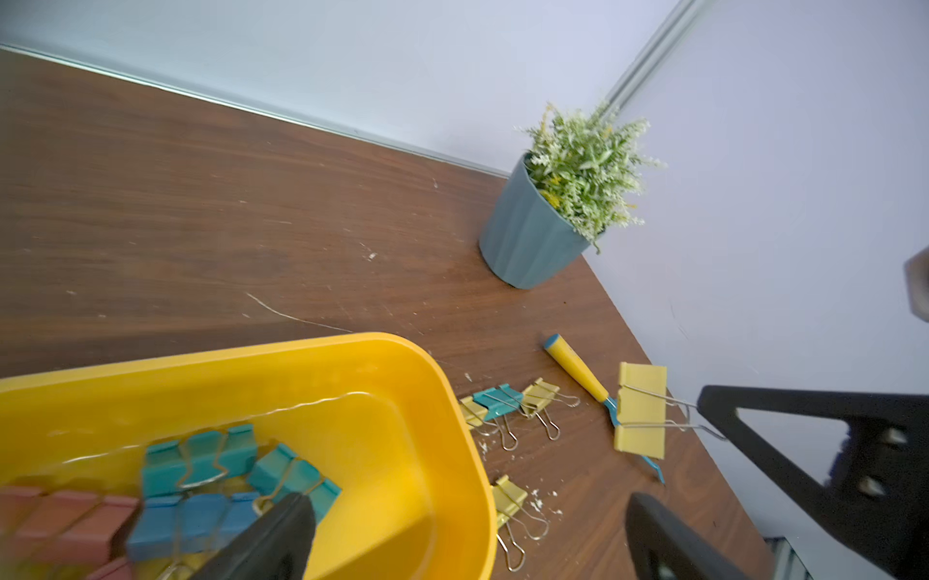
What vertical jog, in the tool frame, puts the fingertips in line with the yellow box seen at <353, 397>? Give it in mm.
down 86
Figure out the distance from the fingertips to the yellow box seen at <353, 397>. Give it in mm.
190
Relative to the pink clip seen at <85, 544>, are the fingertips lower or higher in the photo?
higher
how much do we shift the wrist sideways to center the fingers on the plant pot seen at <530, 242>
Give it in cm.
right 7.8
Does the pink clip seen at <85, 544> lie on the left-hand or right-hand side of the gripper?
left
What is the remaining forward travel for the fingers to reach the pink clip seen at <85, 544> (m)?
0.027
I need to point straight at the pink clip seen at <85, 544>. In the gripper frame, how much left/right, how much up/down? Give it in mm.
left 177 / down 68
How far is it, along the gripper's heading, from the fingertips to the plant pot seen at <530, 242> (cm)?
31.8
